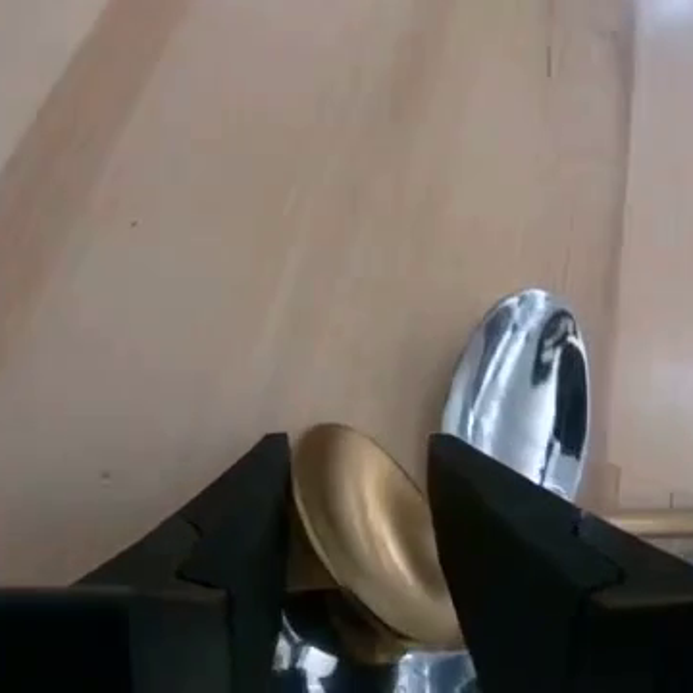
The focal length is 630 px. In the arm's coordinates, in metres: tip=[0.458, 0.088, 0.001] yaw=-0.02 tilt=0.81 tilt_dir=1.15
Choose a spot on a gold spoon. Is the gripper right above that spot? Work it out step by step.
Gold spoon: at (360, 520)
Where the gripper would land: (369, 455)
Offset right in the picture ≈ -0.009 m
Offset up in the picture ≈ -0.012 m
Picture right, in the arm's axes = (cos(yaw), sin(yaw)) = (cos(-0.02), sin(-0.02)) = (1.000, -0.020)
Picture up, in the arm's axes = (-sin(yaw), cos(yaw)) = (0.020, 1.000)
Move = offset right × picture right + offset up × picture up = -0.009 × (1.000, -0.020) + (-0.012) × (0.020, 1.000) = (-0.009, -0.012) m
New position = tip + move = (0.458, 0.088) + (-0.009, -0.012) = (0.449, 0.076) m
Length of the move = √((-0.009)² + (-0.012)²) = 0.015 m
Lined up (within 0.02 m)? 0.015 < 0.02, so yes
